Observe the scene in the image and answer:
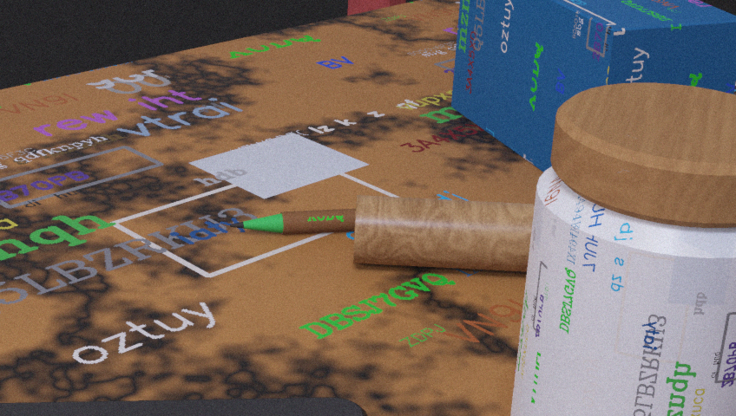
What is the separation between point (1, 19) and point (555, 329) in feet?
10.58

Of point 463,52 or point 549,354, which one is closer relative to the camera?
point 549,354

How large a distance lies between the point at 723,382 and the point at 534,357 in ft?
0.15

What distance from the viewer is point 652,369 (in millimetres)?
290

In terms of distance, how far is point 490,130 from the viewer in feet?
1.98

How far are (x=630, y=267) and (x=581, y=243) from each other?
1.3 cm

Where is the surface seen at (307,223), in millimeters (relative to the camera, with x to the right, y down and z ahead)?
(-23, 6, 491)

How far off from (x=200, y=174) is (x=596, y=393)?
280 mm

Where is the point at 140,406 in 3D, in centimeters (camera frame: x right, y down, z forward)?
(-6.4, 5.6, 36.5)

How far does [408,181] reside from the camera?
1.801ft

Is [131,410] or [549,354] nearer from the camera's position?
[549,354]

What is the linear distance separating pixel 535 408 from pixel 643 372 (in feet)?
0.11

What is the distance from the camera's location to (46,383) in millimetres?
389

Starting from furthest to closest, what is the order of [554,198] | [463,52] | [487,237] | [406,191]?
[463,52]
[406,191]
[487,237]
[554,198]

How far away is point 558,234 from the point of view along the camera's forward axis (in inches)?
11.63

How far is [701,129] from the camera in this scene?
0.964 feet

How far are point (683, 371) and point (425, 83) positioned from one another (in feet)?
1.30

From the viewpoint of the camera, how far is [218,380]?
0.40 meters

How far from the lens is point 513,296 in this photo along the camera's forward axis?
457 mm

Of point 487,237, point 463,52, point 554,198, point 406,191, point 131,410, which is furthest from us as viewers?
point 463,52

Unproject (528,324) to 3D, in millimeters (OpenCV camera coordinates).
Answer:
(39, 28, 315)

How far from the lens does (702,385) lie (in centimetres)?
29.2
